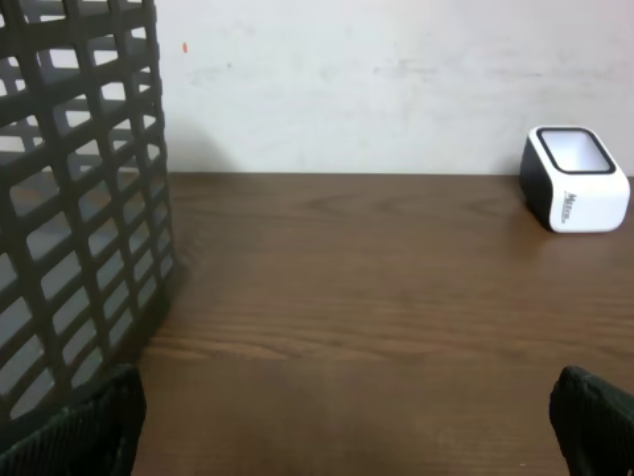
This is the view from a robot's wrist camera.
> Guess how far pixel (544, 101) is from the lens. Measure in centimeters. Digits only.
55.0
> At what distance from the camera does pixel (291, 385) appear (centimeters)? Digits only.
30.5
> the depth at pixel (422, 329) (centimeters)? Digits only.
34.5
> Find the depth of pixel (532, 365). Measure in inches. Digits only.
12.1
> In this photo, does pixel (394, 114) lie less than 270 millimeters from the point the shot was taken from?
nope
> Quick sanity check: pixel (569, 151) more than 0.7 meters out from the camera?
nope
